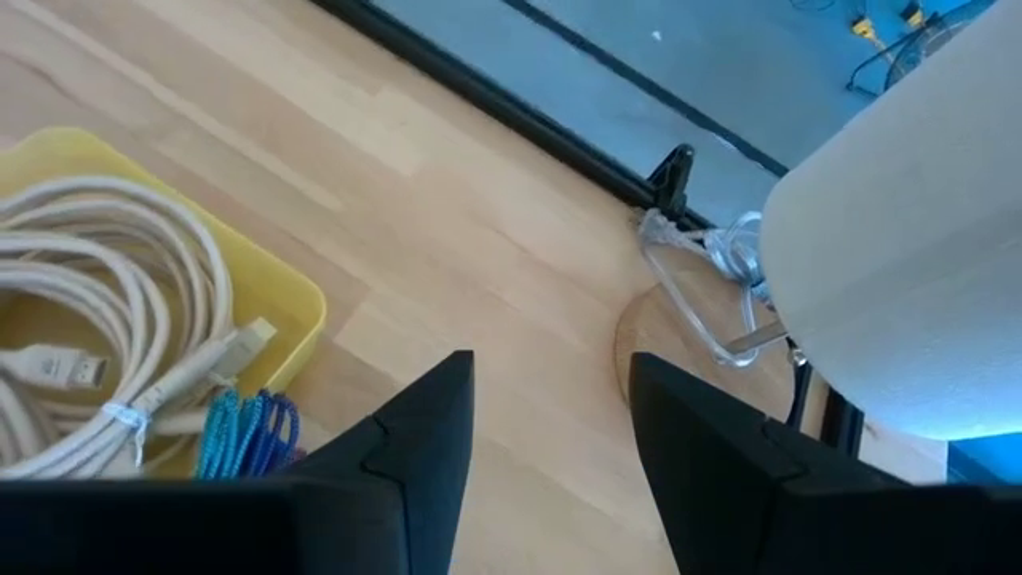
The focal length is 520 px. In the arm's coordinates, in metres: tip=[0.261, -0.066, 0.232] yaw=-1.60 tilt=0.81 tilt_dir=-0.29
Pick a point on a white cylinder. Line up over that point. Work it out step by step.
White cylinder: at (891, 232)
Going straight down, the gripper lands at: (423, 468)
Offset right in the picture ~ 0.145 m
Offset up in the picture ~ 0.069 m
Picture right, in the arm's axes = (cos(yaw), sin(yaw)) = (cos(-1.60), sin(-1.60)) = (-0.029, -1.000)
Picture up, in the arm's axes = (-sin(yaw), cos(yaw)) = (1.000, -0.029)
Move = offset right * picture right + offset up * picture up = 0.145 * (-0.029, -1.000) + 0.069 * (1.000, -0.029) = (0.065, -0.147) m
Target = tip + move = (0.261, -0.066) + (0.065, -0.147) = (0.326, -0.213) m
Length of the move = sqrt(0.065**2 + (-0.147)**2) = 0.161 m
Already lined up (within 0.02 m)? 0.161 >= 0.02, so no
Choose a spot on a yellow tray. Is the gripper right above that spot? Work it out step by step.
Yellow tray: at (278, 296)
Going straight down, the gripper lands at: (423, 468)
Offset right in the picture ~ -0.098 m
Offset up in the picture ~ 0.093 m
Picture right, in the arm's axes = (cos(yaw), sin(yaw)) = (cos(-1.60), sin(-1.60)) = (-0.029, -1.000)
Picture up, in the arm's axes = (-sin(yaw), cos(yaw)) = (1.000, -0.029)
Move = offset right * picture right + offset up * picture up = -0.098 * (-0.029, -1.000) + 0.093 * (1.000, -0.029) = (0.096, 0.095) m
Target = tip + move = (0.261, -0.066) + (0.096, 0.095) = (0.357, 0.029) m
Length of the move = sqrt(0.096**2 + 0.095**2) = 0.135 m
Lined up (within 0.02 m)? 0.135 >= 0.02, so no
